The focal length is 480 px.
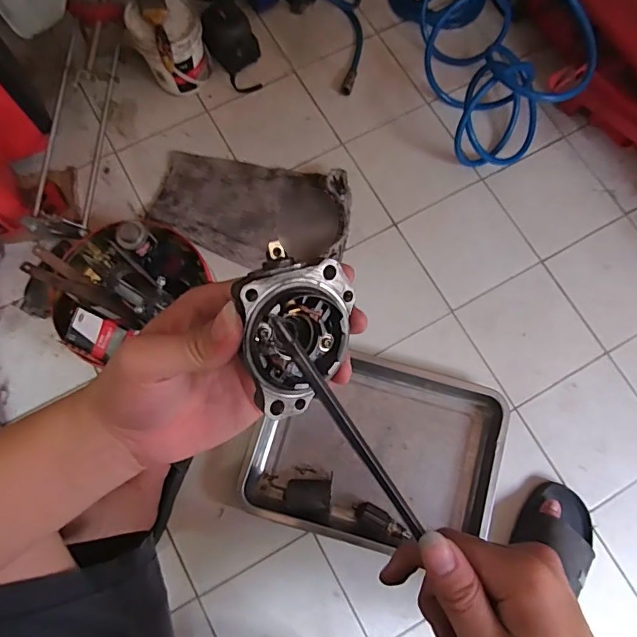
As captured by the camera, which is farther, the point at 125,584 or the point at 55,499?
the point at 125,584

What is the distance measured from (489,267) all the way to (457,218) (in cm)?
11.1

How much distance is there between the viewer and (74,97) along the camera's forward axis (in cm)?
94.4

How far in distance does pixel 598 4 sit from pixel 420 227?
53.4 cm

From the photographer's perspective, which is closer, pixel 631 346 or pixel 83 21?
pixel 631 346

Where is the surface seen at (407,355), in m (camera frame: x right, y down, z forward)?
(0.155, 0.065, 0.820)

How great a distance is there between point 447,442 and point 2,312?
79.7 centimetres

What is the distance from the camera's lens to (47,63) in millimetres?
1025

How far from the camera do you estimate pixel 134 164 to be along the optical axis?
948 mm

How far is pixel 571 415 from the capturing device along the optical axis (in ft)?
2.581

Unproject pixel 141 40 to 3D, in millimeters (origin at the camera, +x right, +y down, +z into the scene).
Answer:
(-312, -493, 886)

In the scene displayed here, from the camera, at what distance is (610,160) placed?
916 millimetres

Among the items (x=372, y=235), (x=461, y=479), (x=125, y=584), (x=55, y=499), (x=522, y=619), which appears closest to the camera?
(x=522, y=619)

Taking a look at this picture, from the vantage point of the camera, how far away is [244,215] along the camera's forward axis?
907 millimetres

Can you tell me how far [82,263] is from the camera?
869 mm

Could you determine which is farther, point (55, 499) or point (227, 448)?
point (227, 448)

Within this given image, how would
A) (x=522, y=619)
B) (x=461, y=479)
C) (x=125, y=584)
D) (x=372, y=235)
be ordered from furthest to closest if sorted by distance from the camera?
(x=372, y=235)
(x=461, y=479)
(x=125, y=584)
(x=522, y=619)

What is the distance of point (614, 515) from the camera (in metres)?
0.736

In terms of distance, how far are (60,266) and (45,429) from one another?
0.650 metres

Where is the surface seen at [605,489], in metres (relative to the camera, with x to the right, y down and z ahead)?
(0.472, 0.281, 0.752)

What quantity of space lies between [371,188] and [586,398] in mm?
537

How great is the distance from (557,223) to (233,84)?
2.260ft

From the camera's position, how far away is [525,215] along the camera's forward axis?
2.947 feet
